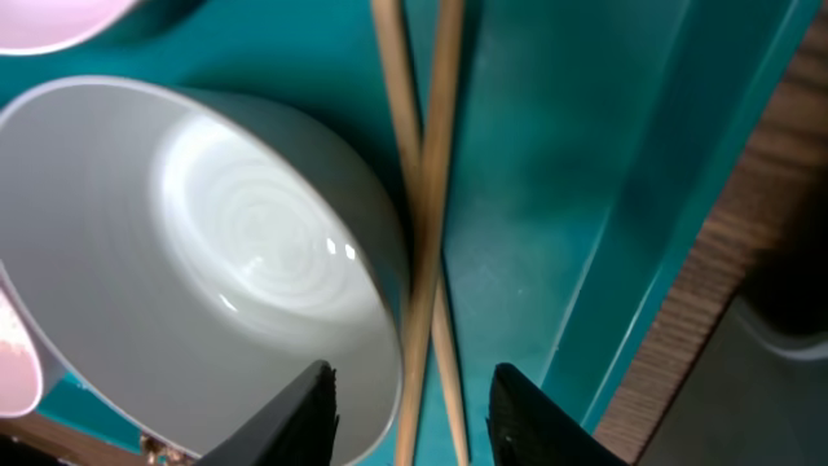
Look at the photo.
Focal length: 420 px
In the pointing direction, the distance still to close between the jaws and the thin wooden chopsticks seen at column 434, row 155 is 3.9 cm.
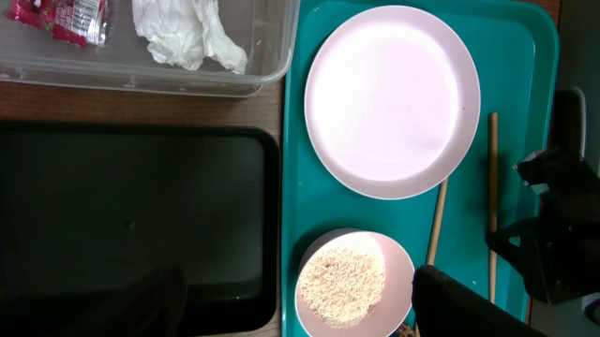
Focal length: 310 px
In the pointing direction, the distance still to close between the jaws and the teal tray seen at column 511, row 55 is 29.2 cm.
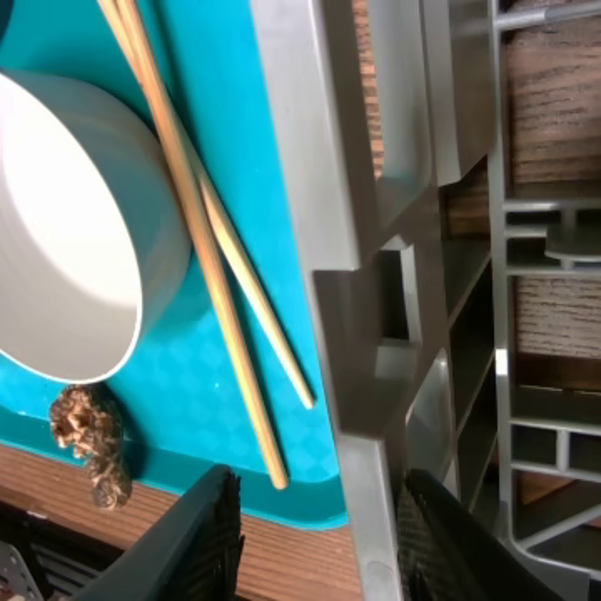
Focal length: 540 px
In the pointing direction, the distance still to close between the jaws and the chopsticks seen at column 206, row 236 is 11.8 cm.
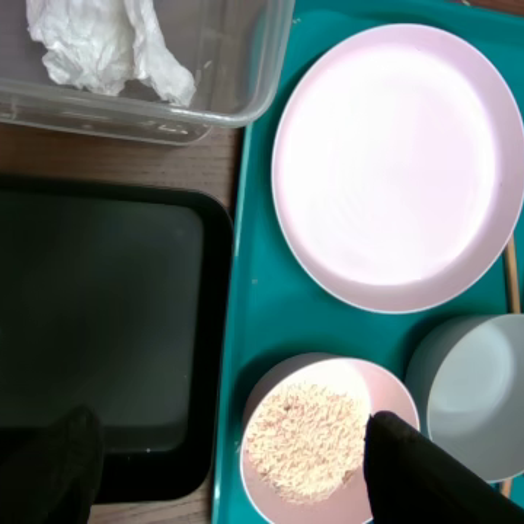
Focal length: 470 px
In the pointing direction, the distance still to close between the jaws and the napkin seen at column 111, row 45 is 20.1 cm.
